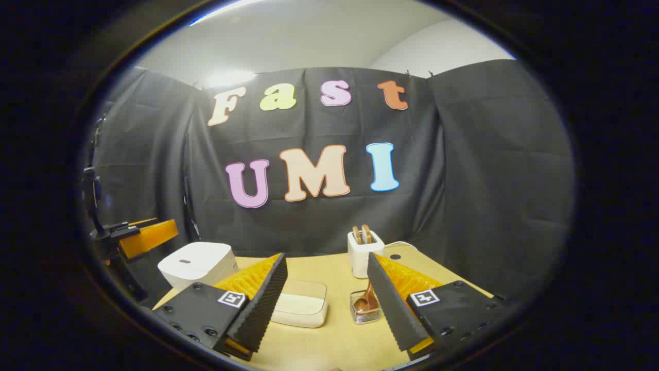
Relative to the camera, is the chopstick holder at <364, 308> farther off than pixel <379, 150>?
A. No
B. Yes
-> A
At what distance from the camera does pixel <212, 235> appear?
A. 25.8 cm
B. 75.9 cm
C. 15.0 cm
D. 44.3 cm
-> B
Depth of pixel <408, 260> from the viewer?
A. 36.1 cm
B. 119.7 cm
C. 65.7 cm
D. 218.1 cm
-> C
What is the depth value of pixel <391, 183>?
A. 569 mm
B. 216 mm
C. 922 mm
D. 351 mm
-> C
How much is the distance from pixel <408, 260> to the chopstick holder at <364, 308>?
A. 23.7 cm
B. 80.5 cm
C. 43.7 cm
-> C
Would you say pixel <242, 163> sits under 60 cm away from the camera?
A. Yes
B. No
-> B
